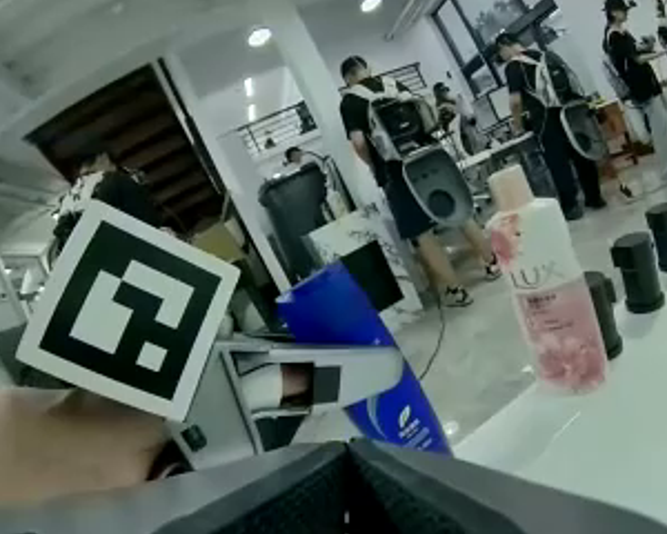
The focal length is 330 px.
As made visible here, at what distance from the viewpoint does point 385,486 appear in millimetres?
74

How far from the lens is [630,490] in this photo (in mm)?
144

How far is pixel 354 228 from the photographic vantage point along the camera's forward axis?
1.990 meters

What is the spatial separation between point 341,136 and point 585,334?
7.724 ft

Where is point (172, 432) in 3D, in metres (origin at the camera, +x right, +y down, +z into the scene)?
(-0.062, 0.063, 0.114)

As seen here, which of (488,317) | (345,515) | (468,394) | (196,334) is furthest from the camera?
(488,317)

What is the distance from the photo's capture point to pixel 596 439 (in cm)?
19.5

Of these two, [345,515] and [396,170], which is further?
[396,170]

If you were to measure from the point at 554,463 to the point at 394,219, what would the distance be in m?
1.887

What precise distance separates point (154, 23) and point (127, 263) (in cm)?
286.1

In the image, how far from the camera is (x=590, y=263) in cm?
154.1

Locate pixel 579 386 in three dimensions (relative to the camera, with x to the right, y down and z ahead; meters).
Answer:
(0.214, 0.104, 0.242)

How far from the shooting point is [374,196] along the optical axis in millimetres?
2402

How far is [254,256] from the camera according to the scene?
2.554m

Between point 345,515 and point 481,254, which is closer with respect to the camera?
point 345,515

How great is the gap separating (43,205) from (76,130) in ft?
4.641

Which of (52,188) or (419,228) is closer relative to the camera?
(419,228)

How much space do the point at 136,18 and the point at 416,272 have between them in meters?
2.736

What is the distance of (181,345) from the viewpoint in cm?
11.6

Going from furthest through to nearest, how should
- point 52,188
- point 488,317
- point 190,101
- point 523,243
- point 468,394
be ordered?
point 52,188
point 190,101
point 488,317
point 468,394
point 523,243

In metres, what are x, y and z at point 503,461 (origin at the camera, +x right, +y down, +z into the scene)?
(0.137, 0.159, 0.230)

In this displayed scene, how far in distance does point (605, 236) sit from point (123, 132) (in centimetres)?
390.3

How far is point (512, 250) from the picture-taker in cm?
24.6
